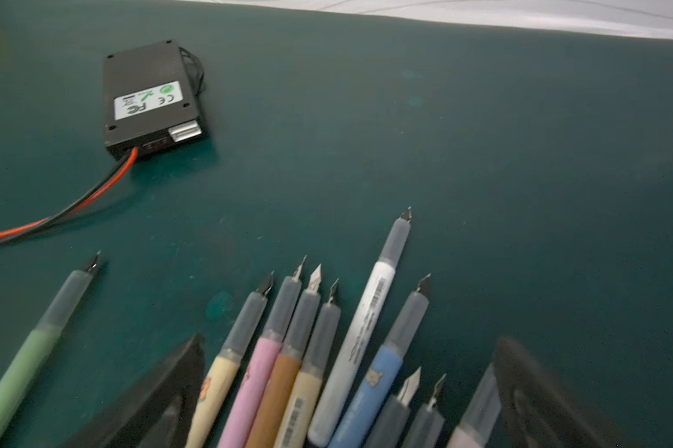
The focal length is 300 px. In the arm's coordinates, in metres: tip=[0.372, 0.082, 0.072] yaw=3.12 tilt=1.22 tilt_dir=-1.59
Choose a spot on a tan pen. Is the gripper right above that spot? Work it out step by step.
Tan pen: pixel (288, 362)
Where the gripper would land: (348, 389)
Error right in the image: about -0.027 m
Error up in the image: about 0.010 m
Image right, in the arm's axes = (cos(yaw), sin(yaw)) = (cos(3.12), sin(3.12)) = (-1.000, 0.022)
Image up, in the arm's axes = (-sin(yaw), cos(yaw)) = (-0.022, -1.000)
Move = error right * image right + error up * image up = -0.027 * (-1.000, 0.022) + 0.010 * (-0.022, -1.000) = (0.027, -0.011) m
New position = tip + move = (0.372, 0.082) + (0.027, -0.011) = (0.399, 0.071) m
Distance to move = sqrt(0.027^2 + (-0.011)^2) = 0.029 m
Lined up (within 0.02 m)? 0.029 >= 0.02, so no
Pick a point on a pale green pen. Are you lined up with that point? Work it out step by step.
Pale green pen: pixel (10, 397)
Where the gripper would land: (348, 389)
Error right in the image: about -0.159 m
Error up in the image: about 0.002 m
Image right, in the arm's axes = (cos(yaw), sin(yaw)) = (cos(3.12), sin(3.12)) = (-1.000, 0.022)
Image up, in the arm's axes = (-sin(yaw), cos(yaw)) = (-0.022, -1.000)
Move = error right * image right + error up * image up = -0.159 * (-1.000, 0.022) + 0.002 * (-0.022, -1.000) = (0.159, -0.005) m
New position = tip + move = (0.372, 0.082) + (0.159, -0.005) = (0.531, 0.077) m
Distance to move = sqrt(0.159^2 + (-0.005)^2) = 0.159 m
Lined up (within 0.02 m)? 0.159 >= 0.02, so no
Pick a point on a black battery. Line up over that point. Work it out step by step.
Black battery: pixel (154, 75)
Where the gripper would land: (348, 389)
Error right in the image: about -0.172 m
Error up in the image: about 0.223 m
Image right, in the arm's axes = (cos(yaw), sin(yaw)) = (cos(3.12), sin(3.12)) = (-1.000, 0.022)
Image up, in the arm's axes = (-sin(yaw), cos(yaw)) = (-0.022, -1.000)
Move = error right * image right + error up * image up = -0.172 * (-1.000, 0.022) + 0.223 * (-0.022, -1.000) = (0.167, -0.227) m
New position = tip + move = (0.372, 0.082) + (0.167, -0.227) = (0.539, -0.145) m
Distance to move = sqrt(0.167^2 + (-0.227)^2) = 0.282 m
Lined up before moving (within 0.02 m)? 0.282 >= 0.02, so no
